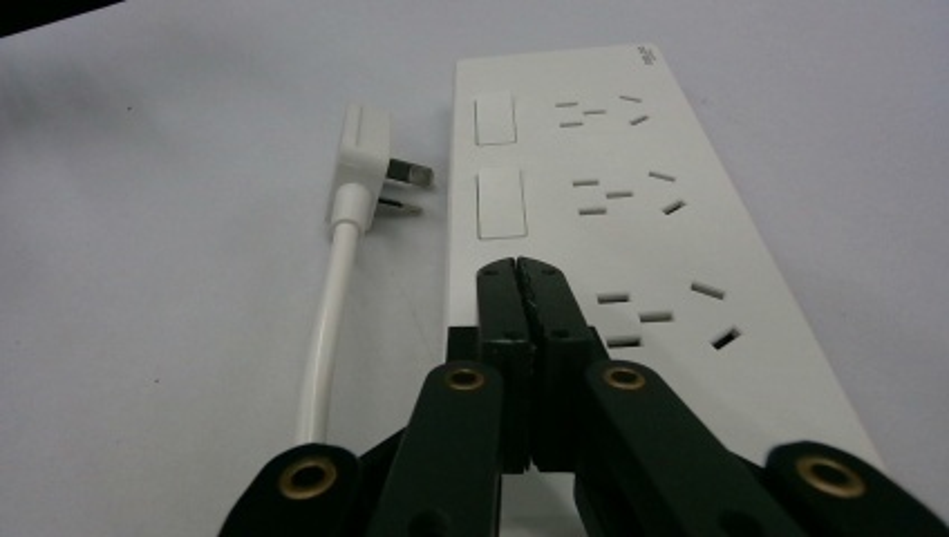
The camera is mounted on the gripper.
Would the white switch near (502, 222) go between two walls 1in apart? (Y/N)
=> Y
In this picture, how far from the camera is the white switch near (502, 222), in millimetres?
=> Around 140mm
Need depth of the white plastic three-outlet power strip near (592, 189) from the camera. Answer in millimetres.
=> Around 146mm
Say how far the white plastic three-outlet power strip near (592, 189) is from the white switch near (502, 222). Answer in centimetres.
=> Around 3.0cm
